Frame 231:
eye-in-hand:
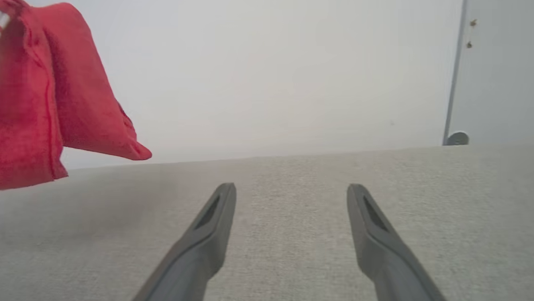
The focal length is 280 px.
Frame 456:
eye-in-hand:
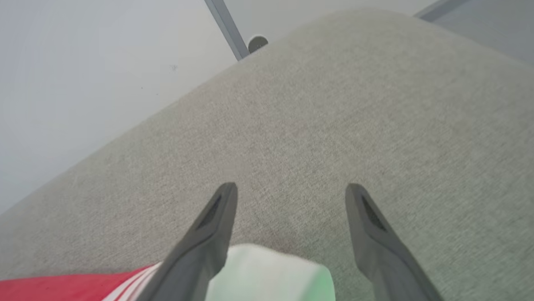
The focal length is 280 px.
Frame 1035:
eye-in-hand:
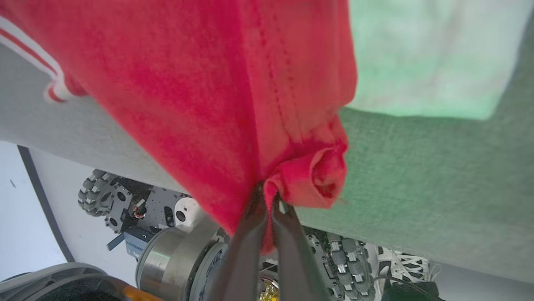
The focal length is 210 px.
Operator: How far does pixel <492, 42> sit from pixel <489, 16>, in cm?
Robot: I'd say 0.8 centimeters.
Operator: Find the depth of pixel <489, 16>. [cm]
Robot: 5.3 centimeters or so.
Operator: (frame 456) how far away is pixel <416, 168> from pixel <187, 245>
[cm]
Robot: It's about 16.2 centimeters.
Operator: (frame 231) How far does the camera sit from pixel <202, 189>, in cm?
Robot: It's roughly 35.3 centimeters from the lens.
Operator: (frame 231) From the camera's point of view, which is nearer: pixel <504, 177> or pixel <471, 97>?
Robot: pixel <504, 177>
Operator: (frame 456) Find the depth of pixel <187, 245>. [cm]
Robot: It's about 8.0 centimeters away.
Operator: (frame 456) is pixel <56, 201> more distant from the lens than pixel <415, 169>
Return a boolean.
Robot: true
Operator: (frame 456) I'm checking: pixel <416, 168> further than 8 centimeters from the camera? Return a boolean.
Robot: true
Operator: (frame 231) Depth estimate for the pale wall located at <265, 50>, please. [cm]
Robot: Looks like 51.2 centimeters.
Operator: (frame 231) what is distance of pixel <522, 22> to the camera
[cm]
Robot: Roughly 43.7 centimeters from the viewpoint.
